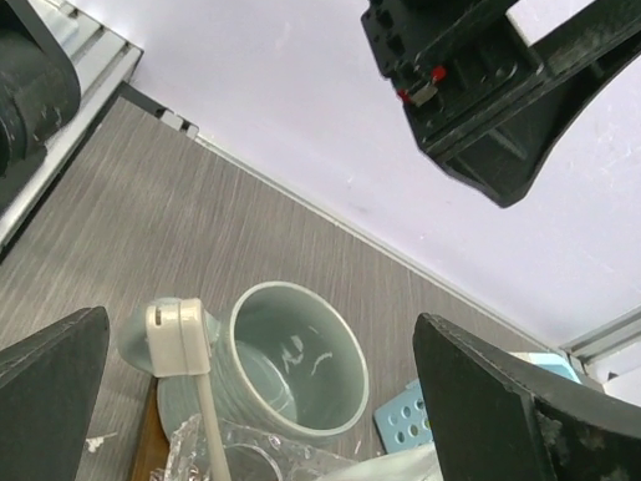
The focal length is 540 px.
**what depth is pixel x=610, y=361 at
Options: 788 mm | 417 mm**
788 mm

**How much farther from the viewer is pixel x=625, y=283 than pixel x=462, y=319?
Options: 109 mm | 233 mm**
109 mm

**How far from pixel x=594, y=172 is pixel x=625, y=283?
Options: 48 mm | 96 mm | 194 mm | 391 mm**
194 mm

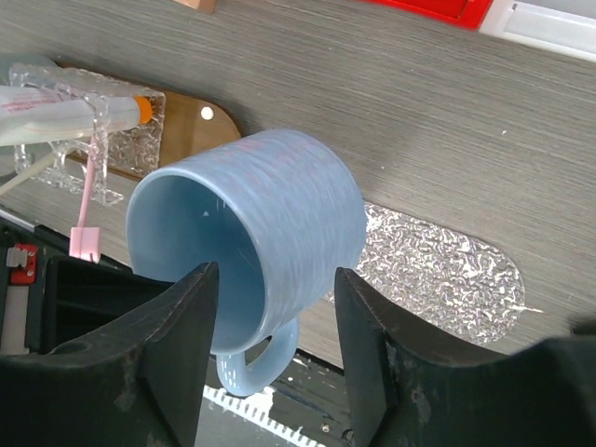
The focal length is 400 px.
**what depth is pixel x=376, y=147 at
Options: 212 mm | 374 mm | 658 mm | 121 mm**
374 mm

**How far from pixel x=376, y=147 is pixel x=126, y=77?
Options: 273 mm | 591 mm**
273 mm

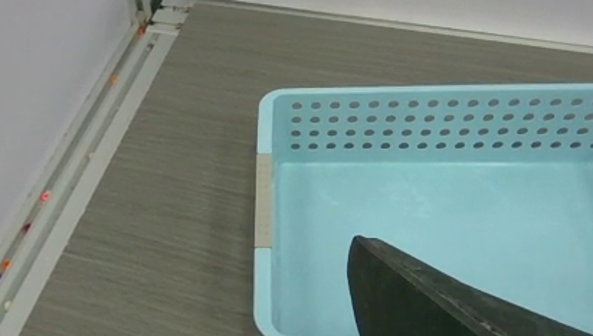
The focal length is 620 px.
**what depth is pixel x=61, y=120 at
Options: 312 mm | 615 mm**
615 mm

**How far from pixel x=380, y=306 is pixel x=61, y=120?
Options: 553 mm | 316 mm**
553 mm

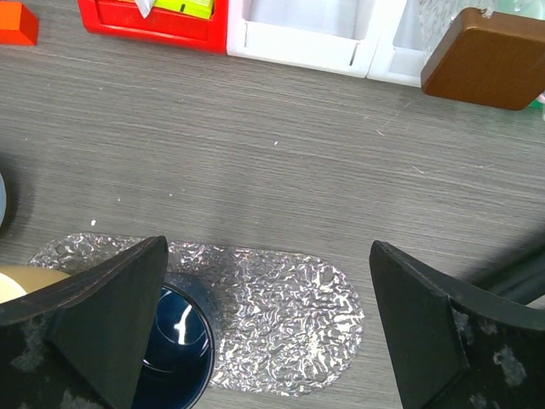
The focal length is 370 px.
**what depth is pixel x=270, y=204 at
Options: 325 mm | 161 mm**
325 mm

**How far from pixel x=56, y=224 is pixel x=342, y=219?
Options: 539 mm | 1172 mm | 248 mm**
248 mm

